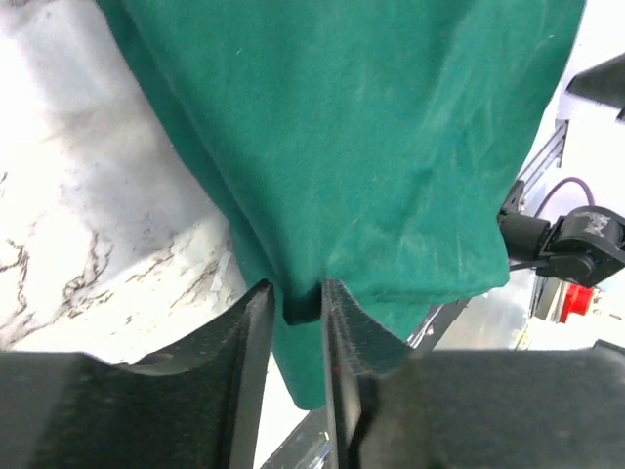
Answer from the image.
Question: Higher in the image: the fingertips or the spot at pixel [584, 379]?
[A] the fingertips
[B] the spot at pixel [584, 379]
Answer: [A]

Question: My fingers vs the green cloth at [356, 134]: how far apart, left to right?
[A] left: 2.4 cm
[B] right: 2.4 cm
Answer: [B]

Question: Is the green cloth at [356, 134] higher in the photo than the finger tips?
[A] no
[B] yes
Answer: [B]

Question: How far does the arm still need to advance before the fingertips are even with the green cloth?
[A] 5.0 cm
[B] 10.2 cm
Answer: [A]

